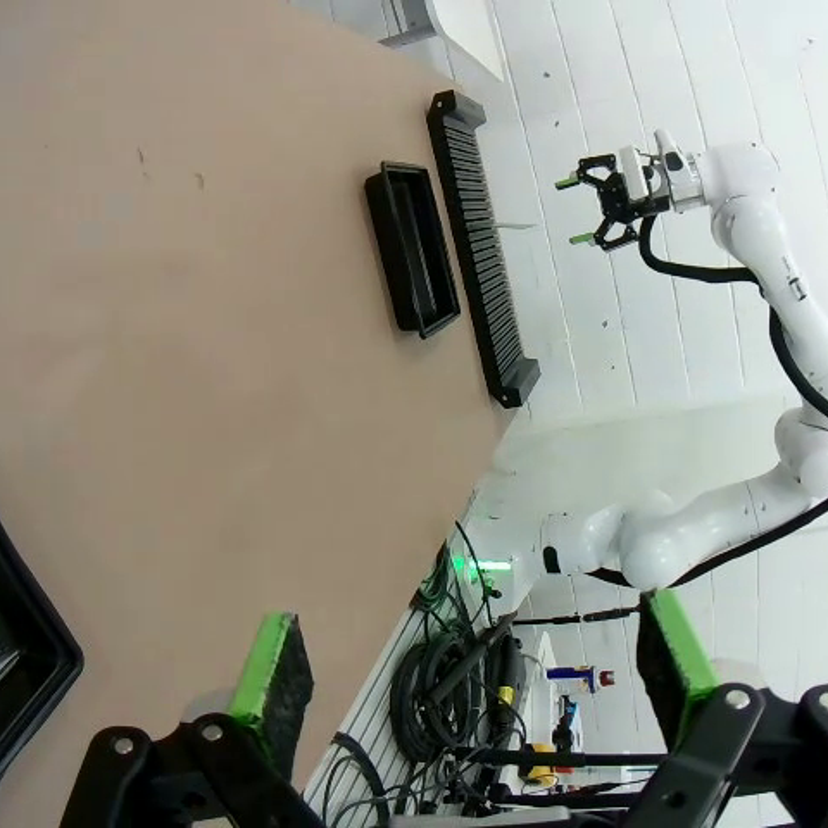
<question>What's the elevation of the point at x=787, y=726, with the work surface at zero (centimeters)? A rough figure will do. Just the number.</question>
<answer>28</answer>
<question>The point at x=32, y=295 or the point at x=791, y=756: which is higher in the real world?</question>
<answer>point at x=791, y=756</answer>
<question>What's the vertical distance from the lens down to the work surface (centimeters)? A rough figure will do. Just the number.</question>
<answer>26</answer>
